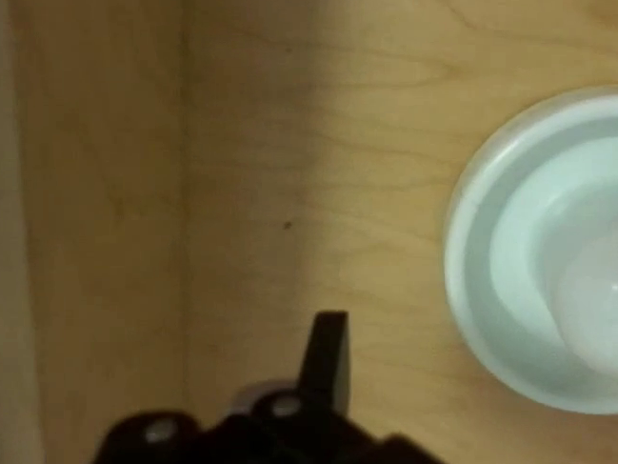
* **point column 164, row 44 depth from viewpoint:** 20.4 cm
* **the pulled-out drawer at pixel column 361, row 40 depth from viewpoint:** 21.0 cm
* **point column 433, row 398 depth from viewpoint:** 23.9 cm
